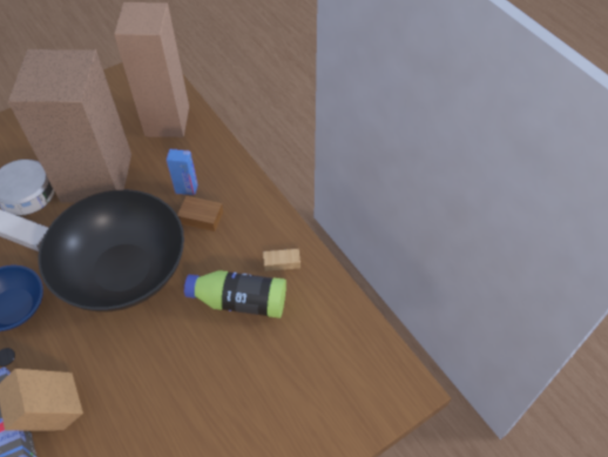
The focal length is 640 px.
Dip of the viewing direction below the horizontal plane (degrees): 55
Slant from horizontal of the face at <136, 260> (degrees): 0
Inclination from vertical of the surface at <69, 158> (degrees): 0
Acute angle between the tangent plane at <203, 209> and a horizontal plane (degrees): 0
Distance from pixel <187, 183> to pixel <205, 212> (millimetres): 57
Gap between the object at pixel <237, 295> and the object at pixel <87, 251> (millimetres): 17
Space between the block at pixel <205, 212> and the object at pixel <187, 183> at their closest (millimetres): 17
